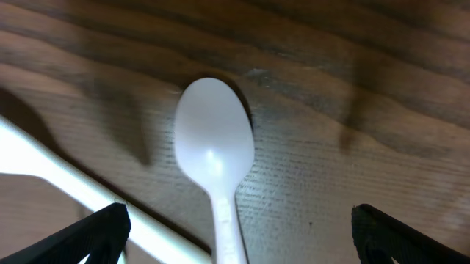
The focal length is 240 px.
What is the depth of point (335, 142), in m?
0.109
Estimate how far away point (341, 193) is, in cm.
12.4
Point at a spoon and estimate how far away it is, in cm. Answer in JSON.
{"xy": [214, 146], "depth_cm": 9.9}
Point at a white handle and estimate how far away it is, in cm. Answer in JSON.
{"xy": [229, 241], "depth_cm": 13.7}
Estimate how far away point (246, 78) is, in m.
0.094
